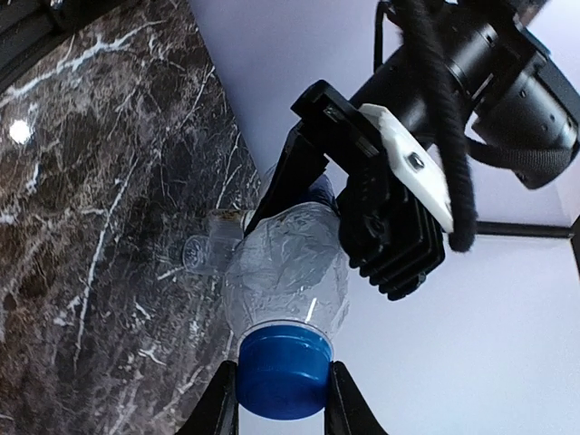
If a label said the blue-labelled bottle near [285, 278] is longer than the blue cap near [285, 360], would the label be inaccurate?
no
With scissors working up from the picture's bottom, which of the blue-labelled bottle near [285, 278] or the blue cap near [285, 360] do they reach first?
the blue cap
